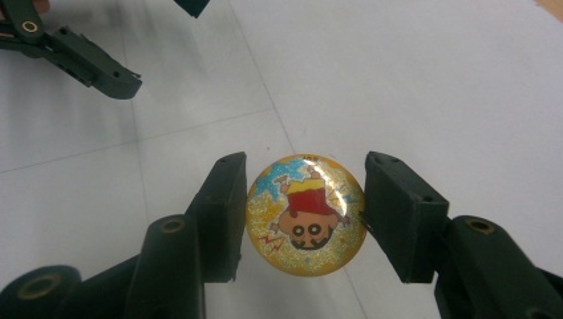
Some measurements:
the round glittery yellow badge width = 3.3 centimetres.
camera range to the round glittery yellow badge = 8.2 centimetres.
